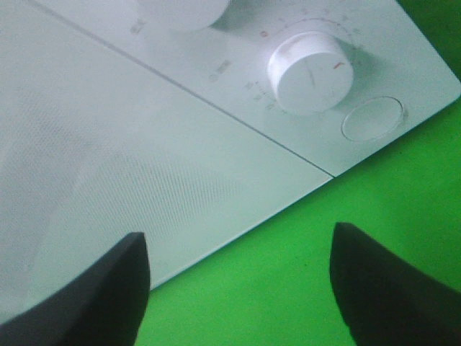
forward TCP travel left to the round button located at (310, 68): 5.6 cm
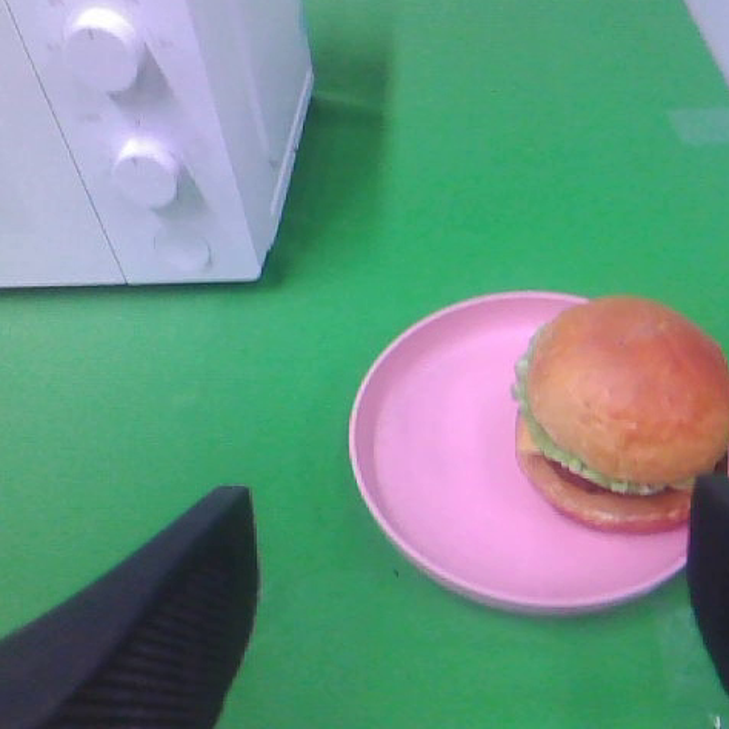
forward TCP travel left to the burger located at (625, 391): 20.4 cm
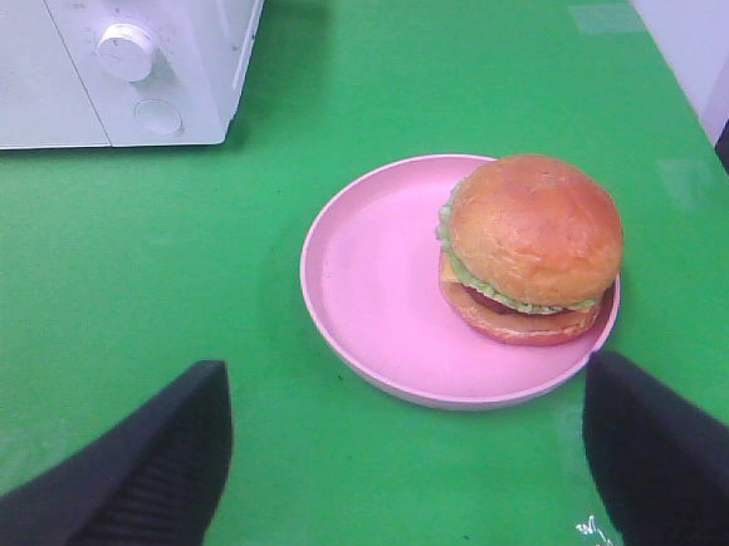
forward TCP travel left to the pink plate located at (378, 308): 27.1 cm
